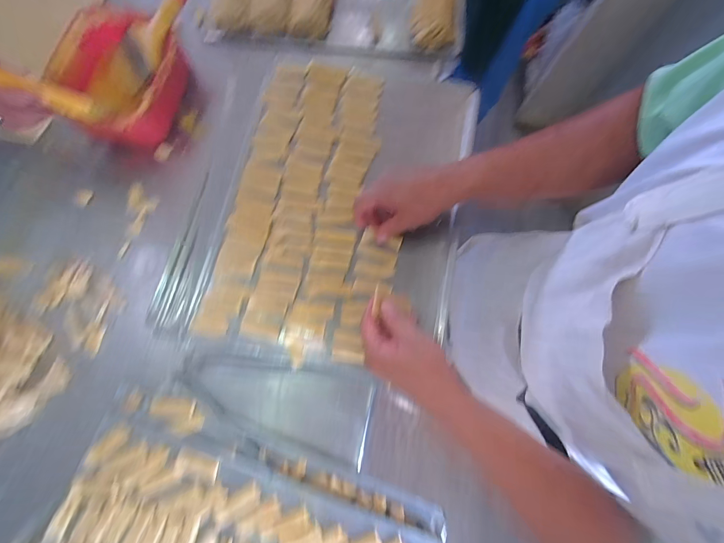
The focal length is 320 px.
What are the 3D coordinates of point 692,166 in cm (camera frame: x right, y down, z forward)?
(157.0, -50.2, 150.3)

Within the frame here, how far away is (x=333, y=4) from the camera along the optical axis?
0.575 meters

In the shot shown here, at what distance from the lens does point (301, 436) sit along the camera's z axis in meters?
0.411

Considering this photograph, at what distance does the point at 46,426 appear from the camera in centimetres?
41.6

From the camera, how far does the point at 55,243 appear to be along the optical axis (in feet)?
1.524

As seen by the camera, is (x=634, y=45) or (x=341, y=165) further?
(x=634, y=45)

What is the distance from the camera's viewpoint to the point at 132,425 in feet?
1.325

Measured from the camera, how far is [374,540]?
0.371 meters

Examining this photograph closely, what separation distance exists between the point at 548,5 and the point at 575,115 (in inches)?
18.95

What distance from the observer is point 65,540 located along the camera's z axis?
14.52 inches

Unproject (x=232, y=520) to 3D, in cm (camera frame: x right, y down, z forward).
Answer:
(-15.4, 29.7, 37.7)

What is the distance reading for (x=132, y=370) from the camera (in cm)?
42.6

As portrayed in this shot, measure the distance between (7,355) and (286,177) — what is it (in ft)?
1.428

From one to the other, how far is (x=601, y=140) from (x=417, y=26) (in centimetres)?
133.6

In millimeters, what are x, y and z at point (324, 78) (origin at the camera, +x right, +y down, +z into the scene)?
(-58, -301, 494)

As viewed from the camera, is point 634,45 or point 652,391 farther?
point 634,45

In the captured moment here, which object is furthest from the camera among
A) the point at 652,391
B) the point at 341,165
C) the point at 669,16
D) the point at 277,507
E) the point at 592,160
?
the point at 592,160

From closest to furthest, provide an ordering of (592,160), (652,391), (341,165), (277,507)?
(652,391)
(277,507)
(341,165)
(592,160)

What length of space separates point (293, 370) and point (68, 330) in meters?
0.328

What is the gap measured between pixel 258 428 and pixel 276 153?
382 mm

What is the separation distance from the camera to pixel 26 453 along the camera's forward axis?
0.410m

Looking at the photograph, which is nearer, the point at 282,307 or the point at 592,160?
the point at 282,307

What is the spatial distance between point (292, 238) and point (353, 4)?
1.551 feet
